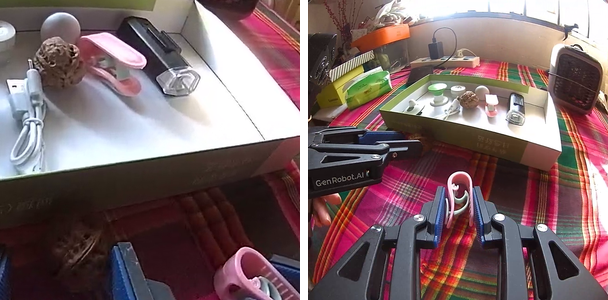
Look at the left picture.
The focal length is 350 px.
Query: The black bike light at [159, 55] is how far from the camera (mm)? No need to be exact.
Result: Depth: 219 millimetres.
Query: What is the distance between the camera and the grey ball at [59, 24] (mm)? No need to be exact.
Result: Somewhere near 201 millimetres.
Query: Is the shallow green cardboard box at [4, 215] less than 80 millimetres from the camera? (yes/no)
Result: No
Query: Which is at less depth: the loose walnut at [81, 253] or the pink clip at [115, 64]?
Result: The loose walnut, by the look of it.
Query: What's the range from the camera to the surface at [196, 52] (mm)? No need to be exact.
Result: I'd say 280 millimetres.
